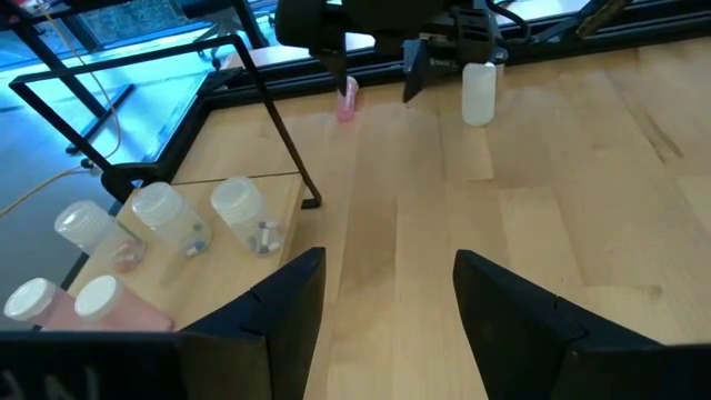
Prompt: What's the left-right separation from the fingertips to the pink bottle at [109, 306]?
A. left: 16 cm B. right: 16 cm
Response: A. left: 16 cm

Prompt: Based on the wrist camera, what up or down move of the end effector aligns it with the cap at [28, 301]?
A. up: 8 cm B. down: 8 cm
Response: B. down: 8 cm

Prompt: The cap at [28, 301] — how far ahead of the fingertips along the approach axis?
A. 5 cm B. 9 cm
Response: B. 9 cm

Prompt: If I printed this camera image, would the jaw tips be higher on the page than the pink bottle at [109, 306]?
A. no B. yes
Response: B. yes

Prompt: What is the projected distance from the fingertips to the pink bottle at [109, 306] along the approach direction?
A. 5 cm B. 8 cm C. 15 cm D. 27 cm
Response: B. 8 cm

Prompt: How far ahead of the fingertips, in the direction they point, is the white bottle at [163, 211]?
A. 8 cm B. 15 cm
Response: B. 15 cm

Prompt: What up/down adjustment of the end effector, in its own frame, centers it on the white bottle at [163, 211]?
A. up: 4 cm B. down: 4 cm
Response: B. down: 4 cm

